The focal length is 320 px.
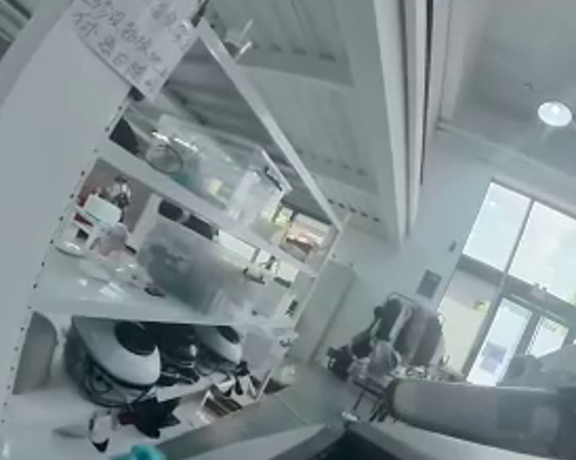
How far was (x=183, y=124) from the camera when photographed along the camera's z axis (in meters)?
1.555

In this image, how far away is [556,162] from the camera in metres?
4.231

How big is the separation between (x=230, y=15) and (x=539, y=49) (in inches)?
151.68

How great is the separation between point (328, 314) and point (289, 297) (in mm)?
3511

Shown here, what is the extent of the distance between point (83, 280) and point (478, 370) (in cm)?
580.0

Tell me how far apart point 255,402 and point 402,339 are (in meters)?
2.797

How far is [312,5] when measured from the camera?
1.972 m

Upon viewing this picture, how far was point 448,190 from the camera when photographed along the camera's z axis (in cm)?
540.8

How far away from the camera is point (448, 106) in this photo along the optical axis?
5.125 m

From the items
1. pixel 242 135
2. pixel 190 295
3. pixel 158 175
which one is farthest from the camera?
pixel 242 135

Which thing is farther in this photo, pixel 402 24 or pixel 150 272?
pixel 402 24

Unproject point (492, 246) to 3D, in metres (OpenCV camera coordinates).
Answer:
(3.664, 0.229, 4.986)

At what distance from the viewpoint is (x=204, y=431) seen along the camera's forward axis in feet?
5.465

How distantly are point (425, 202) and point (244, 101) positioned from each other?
505.2cm

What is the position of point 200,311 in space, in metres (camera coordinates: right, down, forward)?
(-0.392, 0.355, 1.366)

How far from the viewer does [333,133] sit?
12.160ft

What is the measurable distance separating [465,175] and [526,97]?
1.764 meters

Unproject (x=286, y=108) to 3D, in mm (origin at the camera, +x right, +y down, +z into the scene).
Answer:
(-31, -1432, 3674)

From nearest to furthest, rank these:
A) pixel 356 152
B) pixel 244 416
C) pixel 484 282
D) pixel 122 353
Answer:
pixel 122 353 < pixel 244 416 < pixel 356 152 < pixel 484 282

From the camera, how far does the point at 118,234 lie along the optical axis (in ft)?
4.814

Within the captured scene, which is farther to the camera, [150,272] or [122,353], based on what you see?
[150,272]

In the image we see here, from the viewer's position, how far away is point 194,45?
0.962 m

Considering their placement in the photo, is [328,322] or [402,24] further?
[328,322]
